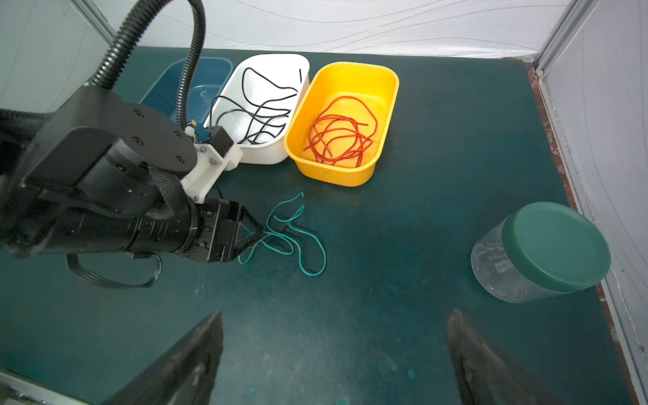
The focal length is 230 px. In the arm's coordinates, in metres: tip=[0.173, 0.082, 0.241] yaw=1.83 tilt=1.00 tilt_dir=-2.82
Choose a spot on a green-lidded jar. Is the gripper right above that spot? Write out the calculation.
Green-lidded jar: pixel (554, 245)
Going straight down, the gripper lands at: (350, 334)
Offset right in the picture ≈ 0.198 m
Offset up in the picture ≈ 0.064 m
Picture right, in the arm's axes = (cos(yaw), sin(yaw)) = (cos(1.83), sin(1.83)) = (-0.256, 0.967)
Picture up, in the arm's axes = (-sin(yaw), cos(yaw)) = (-0.967, -0.256)
Move = offset right * picture right + offset up * picture up = 0.198 * (-0.256, 0.967) + 0.064 * (-0.967, -0.256) = (-0.113, 0.175) m
Goal = tip + move = (0.173, 0.082) + (-0.113, 0.175) = (0.060, 0.257) m
Distance to move = sqrt((-0.113)^2 + 0.175^2) = 0.208 m
Lined up (within 0.02 m)? 0.208 >= 0.02, so no
